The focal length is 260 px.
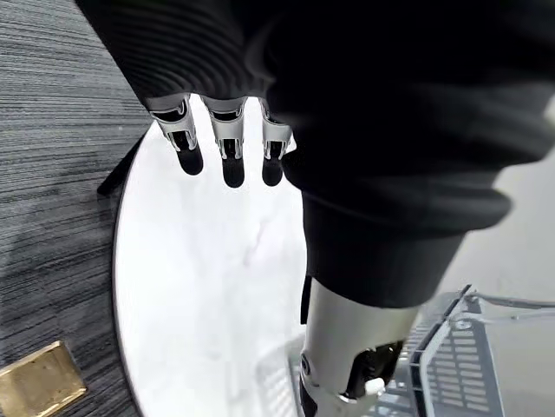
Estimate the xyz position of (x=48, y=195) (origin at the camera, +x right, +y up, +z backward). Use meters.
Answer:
(-0.490, 0.044, -0.544)

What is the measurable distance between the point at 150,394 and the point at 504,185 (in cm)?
84.3

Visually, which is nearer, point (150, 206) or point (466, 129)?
point (466, 129)

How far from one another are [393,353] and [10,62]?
0.851 meters

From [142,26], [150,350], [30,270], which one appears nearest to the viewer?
[142,26]

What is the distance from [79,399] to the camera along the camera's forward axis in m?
0.518

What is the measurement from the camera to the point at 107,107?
65.8 centimetres

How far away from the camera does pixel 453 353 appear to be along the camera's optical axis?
557mm

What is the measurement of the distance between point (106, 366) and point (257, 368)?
0.428 m

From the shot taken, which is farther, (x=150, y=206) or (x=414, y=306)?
(x=150, y=206)

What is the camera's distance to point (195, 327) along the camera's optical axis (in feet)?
0.944

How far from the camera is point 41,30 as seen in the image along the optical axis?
0.593m

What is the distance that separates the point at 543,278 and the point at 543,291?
1.45 inches

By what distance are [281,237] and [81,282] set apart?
0.457 m

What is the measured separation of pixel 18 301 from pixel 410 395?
0.660 metres

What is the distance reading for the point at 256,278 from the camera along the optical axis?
1.193 feet

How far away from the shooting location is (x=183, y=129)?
0.482ft

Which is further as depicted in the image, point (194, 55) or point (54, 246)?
point (54, 246)

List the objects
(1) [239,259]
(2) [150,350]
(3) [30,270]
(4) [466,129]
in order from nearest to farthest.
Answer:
(4) [466,129]
(2) [150,350]
(1) [239,259]
(3) [30,270]

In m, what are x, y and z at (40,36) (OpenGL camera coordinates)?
(-0.562, 0.416, -0.590)

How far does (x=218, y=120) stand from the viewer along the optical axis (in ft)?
0.491

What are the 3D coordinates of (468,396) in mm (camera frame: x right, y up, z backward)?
(354, -344, -502)

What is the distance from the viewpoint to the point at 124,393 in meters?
0.573
